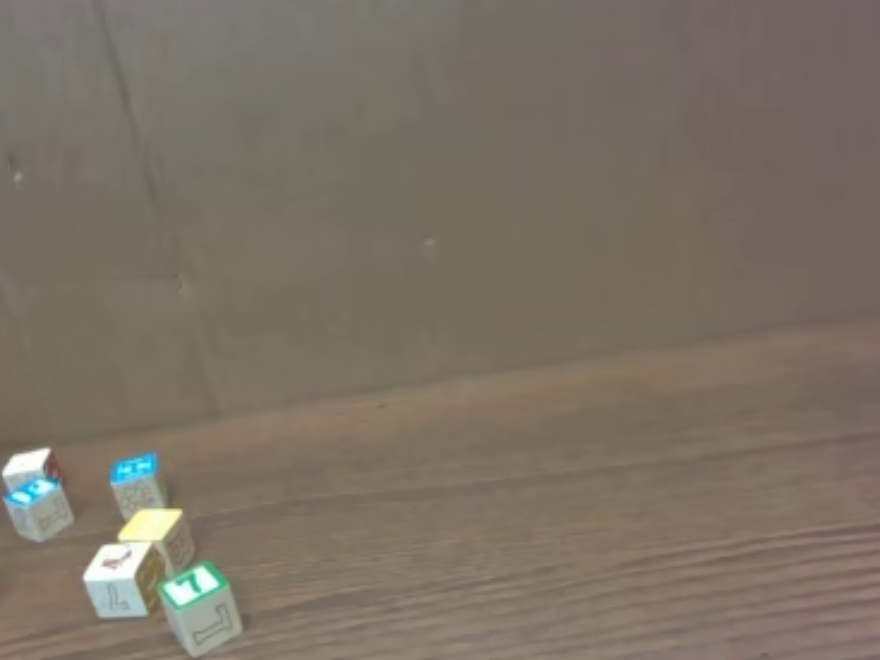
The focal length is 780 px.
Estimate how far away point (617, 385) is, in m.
0.56
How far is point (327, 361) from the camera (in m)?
0.63
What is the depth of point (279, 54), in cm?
53.1
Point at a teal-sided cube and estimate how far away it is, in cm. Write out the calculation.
Position in the image: (195, 594)
Edges: (183, 572), (218, 643)
Apparent size = √((218 - 183)² + (643 - 572)²) = 79 px
True size ≈ 4.0 cm
Depth = focal length × true size / apparent size = 780 × 4.0 / 79 = 39.5 cm
